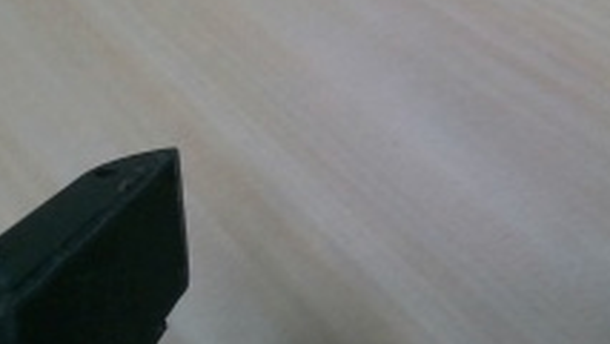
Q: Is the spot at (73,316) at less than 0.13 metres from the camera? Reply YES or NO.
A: YES.
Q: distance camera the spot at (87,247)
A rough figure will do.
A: It's about 7 centimetres away.
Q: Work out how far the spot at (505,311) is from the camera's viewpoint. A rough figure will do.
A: 12 centimetres or so.
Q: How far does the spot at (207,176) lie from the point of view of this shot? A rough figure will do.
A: Estimated at 14 centimetres.
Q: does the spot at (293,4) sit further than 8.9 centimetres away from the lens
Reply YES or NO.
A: YES.
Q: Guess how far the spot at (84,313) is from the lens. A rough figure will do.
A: It's roughly 7 centimetres from the lens.
